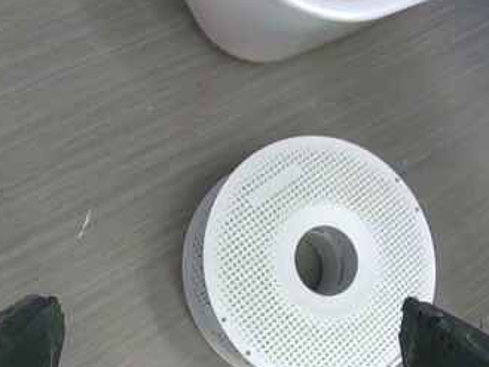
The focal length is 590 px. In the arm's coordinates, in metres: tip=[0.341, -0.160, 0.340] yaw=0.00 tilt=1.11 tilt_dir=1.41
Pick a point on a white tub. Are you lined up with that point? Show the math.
White tub: pixel (256, 17)
Where the gripper would land, going straight down: (101, 340)
Error right in the picture ≈ 0.091 m
Error up in the picture ≈ 0.233 m
Picture right, in the arm's axes = (cos(yaw), sin(yaw)) = (cos(0.00), sin(0.00)) = (1.000, 0.000)
Picture up, in the arm's axes = (-sin(yaw), cos(yaw)) = (0.000, 1.000)
Move = error right × picture right + error up × picture up = 0.091 × (1.000, 0.000) + 0.233 × (0.000, 1.000) = (0.091, 0.233) m
New position = tip + move = (0.341, -0.160) + (0.091, 0.233) = (0.432, 0.073) m
Distance to move = √(0.091² + 0.233²) = 0.250 m
Lined up (within 0.02 m)? 0.250 ≥ 0.02, so no
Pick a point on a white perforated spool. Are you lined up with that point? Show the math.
White perforated spool: pixel (327, 338)
Where the gripper would land, going straight down: (101, 340)
Error right in the picture ≈ 0.161 m
Error up in the picture ≈ 0.001 m
Picture right, in the arm's axes = (cos(yaw), sin(yaw)) = (cos(0.00), sin(0.00)) = (1.000, 0.000)
Picture up, in the arm's axes = (-sin(yaw), cos(yaw)) = (0.000, 1.000)
Move = error right × picture right + error up × picture up = 0.161 × (1.000, 0.000) + 0.001 × (0.000, 1.000) = (0.161, 0.001) m
New position = tip + move = (0.341, -0.160) + (0.161, 0.001) = (0.502, -0.159) m
Distance to move = √(0.161² + 0.001²) = 0.161 m
Lined up (within 0.02 m)? 0.161 ≥ 0.02, so no
